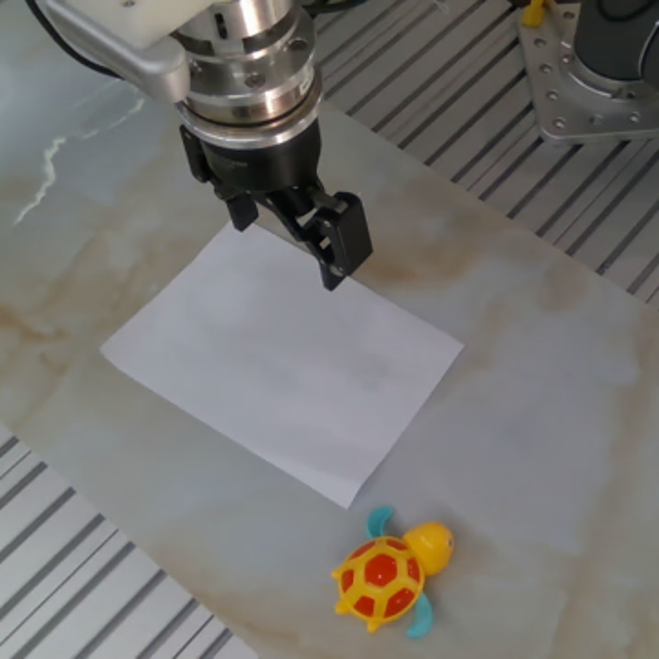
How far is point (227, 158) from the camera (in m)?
0.51
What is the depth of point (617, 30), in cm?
92.9
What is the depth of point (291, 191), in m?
0.55
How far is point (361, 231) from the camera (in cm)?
57.1
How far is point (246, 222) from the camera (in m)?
0.66
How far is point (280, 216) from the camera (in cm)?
57.2
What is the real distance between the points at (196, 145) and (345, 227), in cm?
12.8
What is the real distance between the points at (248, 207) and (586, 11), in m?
0.51
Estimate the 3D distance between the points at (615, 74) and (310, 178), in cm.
56.0
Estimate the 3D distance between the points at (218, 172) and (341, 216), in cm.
8.1
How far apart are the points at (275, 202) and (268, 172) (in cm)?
4.3
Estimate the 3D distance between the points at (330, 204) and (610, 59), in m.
0.55
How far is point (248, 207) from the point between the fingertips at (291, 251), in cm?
4.8
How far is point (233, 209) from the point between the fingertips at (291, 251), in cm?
5.3
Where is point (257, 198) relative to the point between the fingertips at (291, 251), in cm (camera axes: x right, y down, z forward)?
-1.3, -3.2, -6.0
